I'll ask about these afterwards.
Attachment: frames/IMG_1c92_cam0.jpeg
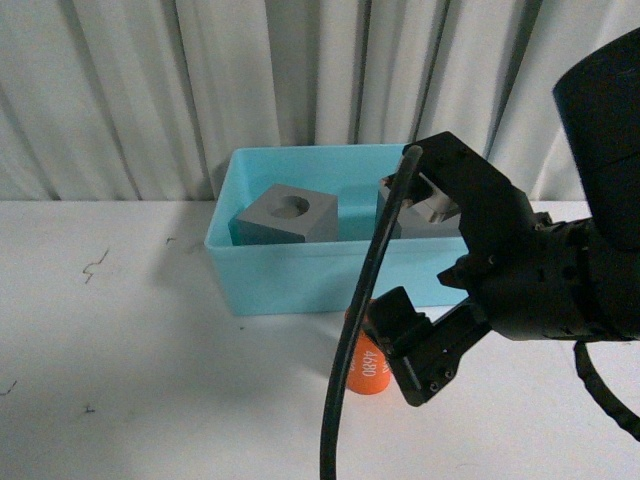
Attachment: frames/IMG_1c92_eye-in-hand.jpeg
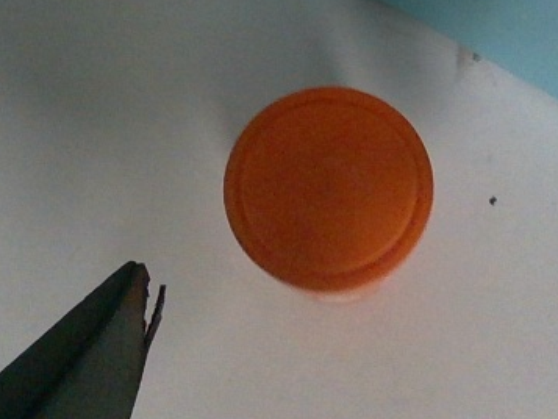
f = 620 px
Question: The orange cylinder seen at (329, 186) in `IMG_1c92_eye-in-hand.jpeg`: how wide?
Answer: 1.9 in

